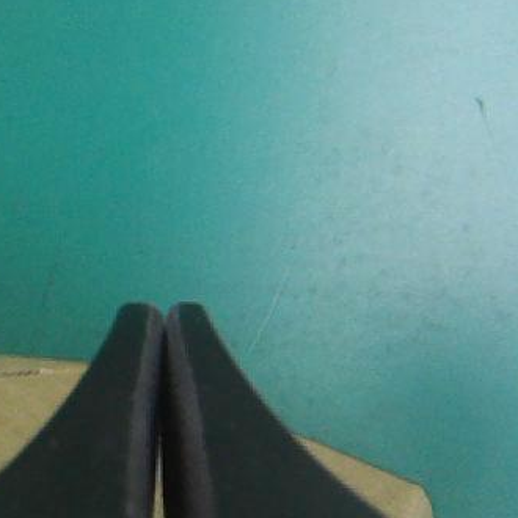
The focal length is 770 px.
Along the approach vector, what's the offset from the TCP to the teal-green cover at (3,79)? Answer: Around 21.8 centimetres.
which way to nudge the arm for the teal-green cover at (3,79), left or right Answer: Left.
